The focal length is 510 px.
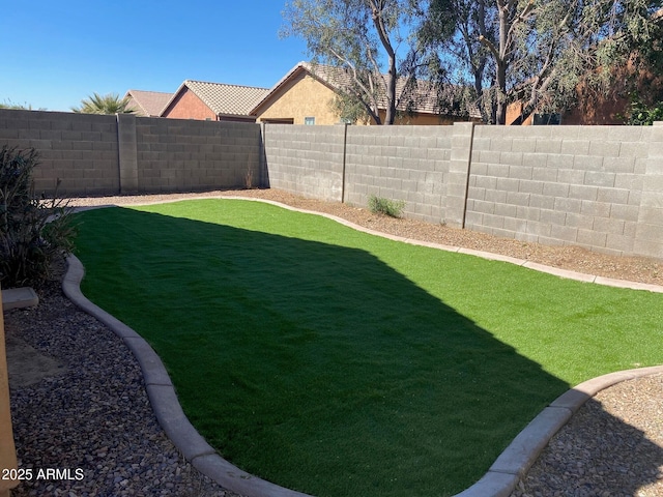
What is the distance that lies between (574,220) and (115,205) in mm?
9739

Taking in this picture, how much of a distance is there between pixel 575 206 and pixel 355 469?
6.65 m

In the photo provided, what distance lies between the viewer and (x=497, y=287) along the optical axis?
663cm

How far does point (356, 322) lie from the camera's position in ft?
17.1

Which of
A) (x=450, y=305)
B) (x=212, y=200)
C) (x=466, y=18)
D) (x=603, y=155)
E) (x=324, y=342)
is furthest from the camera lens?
(x=466, y=18)

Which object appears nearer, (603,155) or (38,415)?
(38,415)

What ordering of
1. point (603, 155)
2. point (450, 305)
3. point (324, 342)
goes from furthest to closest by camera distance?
point (603, 155), point (450, 305), point (324, 342)

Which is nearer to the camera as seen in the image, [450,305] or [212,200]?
[450,305]

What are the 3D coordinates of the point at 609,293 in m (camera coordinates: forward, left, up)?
(6.39, -3.45, -0.56)

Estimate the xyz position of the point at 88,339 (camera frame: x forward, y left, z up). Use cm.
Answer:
(445, 210, -78)

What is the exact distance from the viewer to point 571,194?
812cm

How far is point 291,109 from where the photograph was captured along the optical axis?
26.8m

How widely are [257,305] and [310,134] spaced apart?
29.2 feet

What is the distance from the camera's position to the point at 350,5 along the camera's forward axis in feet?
58.6

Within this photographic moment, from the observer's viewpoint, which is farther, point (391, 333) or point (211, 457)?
point (391, 333)

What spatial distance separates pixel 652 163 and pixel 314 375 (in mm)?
5970

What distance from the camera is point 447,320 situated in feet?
17.7

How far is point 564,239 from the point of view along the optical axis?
27.2ft

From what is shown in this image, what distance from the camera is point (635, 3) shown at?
12969mm

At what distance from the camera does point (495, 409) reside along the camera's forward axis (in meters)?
3.65

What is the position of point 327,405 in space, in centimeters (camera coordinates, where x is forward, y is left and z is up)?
(357, 3, -109)

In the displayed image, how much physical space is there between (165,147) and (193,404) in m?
12.2

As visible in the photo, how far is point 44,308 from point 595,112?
1683cm
